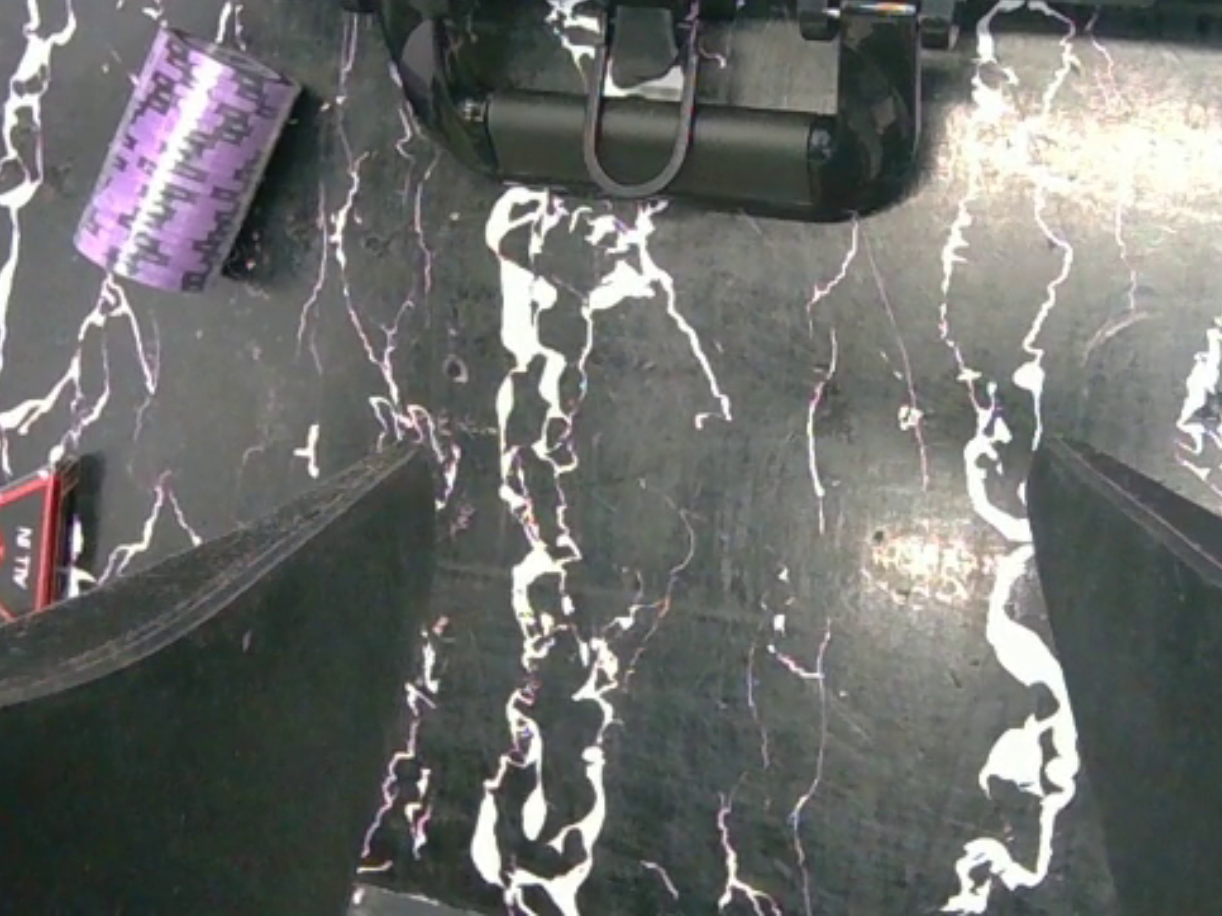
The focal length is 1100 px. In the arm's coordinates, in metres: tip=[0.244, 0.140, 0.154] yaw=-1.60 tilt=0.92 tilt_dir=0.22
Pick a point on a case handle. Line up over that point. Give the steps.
Case handle: at (648, 132)
Going straight down, the gripper lands at: (902, 398)
Offset right in the picture ≈ -0.059 m
Offset up in the picture ≈ 0.067 m
Picture right, in the arm's axes = (cos(yaw), sin(yaw)) = (cos(-1.60), sin(-1.60)) = (-0.029, -1.000)
Picture up, in the arm's axes = (-sin(yaw), cos(yaw)) = (1.000, -0.029)
Move = offset right × picture right + offset up × picture up = -0.059 × (-0.029, -1.000) + 0.067 × (1.000, -0.029) = (0.069, 0.057) m
New position = tip + move = (0.244, 0.140) + (0.069, 0.057) = (0.313, 0.197) m
Length of the move = √(0.069² + 0.057²) = 0.089 m
Lined up to begin with (within 0.02 m)? 0.089 ≥ 0.02, so no
